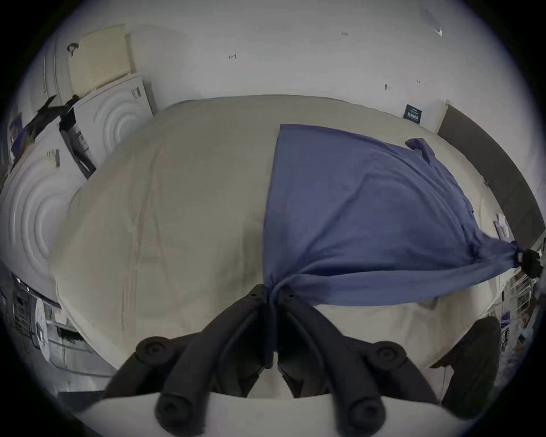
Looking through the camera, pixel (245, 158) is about 12.1 in away.
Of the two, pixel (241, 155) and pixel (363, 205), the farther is pixel (241, 155).
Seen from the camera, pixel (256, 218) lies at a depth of 8.7 in.
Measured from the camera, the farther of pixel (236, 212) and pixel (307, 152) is pixel (307, 152).
